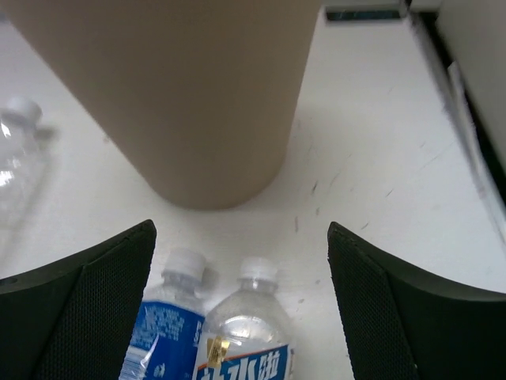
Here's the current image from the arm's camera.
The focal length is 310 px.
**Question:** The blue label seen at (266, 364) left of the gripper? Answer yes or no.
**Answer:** no

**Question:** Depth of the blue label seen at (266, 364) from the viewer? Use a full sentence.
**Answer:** Seen from the camera, the blue label seen at (266, 364) lies at a depth of 18.6 centimeters.

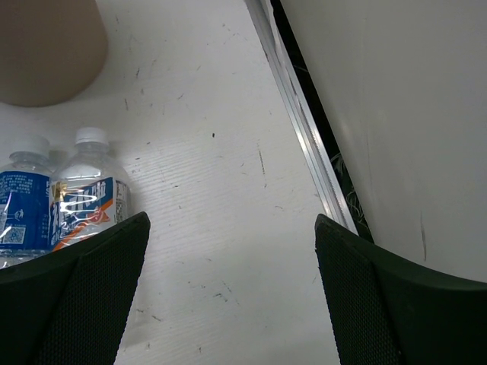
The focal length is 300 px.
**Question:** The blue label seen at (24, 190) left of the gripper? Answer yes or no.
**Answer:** yes

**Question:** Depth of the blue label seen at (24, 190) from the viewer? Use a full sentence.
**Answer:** Seen from the camera, the blue label seen at (24, 190) lies at a depth of 25.9 centimeters.

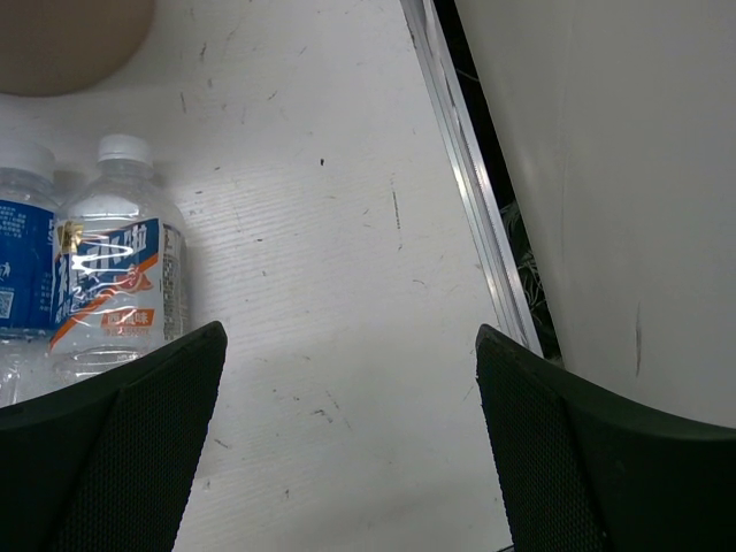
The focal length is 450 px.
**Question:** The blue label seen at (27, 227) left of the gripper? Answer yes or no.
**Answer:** yes

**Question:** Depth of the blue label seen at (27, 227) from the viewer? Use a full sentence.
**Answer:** Seen from the camera, the blue label seen at (27, 227) lies at a depth of 24.4 centimeters.

